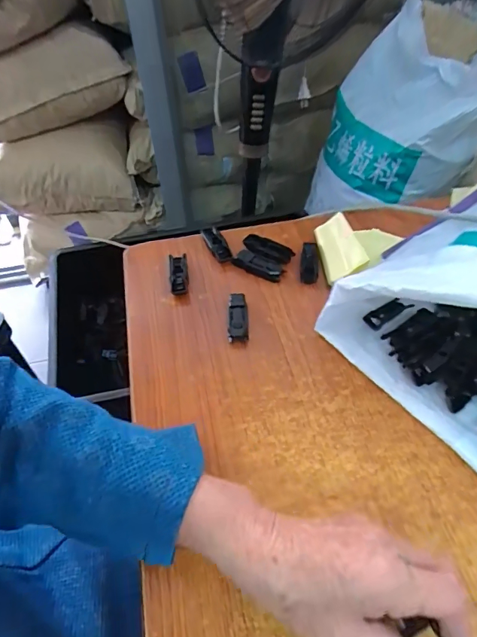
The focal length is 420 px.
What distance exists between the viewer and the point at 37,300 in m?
1.296

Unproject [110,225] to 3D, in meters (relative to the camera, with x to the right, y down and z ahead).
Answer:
(-0.396, -0.288, 1.308)

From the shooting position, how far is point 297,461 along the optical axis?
359mm

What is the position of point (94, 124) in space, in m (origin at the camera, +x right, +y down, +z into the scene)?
(-0.381, -0.512, 1.113)

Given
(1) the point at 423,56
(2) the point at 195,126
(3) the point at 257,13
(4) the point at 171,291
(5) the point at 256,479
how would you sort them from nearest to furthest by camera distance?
(5) the point at 256,479
(4) the point at 171,291
(3) the point at 257,13
(1) the point at 423,56
(2) the point at 195,126

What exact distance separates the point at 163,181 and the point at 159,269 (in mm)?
853

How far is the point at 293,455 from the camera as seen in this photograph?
36.3cm

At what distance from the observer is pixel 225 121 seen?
46.79 inches

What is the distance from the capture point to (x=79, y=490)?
0.273 meters

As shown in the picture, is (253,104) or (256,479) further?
(253,104)

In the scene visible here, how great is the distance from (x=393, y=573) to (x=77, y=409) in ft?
0.730

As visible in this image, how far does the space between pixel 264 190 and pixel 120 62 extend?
0.540 meters

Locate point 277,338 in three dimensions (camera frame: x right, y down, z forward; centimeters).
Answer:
(4.1, 2.1, 43.4)

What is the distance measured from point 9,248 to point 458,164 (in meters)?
1.386

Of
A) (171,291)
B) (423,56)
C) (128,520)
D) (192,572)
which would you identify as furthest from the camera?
(423,56)

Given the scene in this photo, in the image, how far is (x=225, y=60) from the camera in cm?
95.0

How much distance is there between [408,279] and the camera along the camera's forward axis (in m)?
0.353

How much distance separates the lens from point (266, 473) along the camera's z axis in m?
0.353

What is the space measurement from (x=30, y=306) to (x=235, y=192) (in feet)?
2.383

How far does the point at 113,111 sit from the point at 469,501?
116.5cm

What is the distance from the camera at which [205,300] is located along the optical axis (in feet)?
1.566

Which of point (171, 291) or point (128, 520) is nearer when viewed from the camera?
point (128, 520)

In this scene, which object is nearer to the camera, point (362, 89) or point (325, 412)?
point (325, 412)
